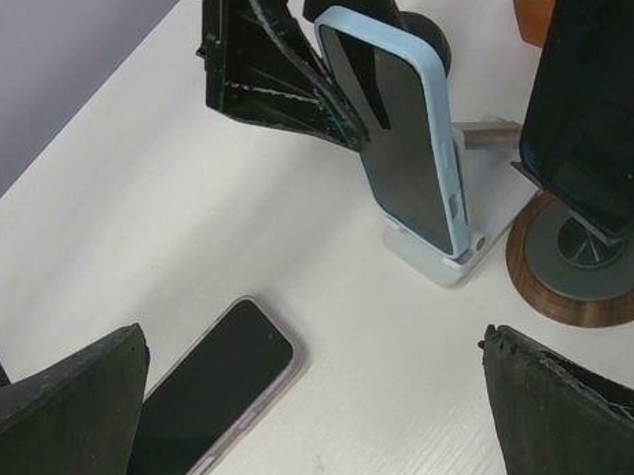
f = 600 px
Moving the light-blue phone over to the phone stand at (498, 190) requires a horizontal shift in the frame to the right.
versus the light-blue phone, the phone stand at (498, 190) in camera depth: farther
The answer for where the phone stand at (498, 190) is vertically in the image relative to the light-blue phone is down.
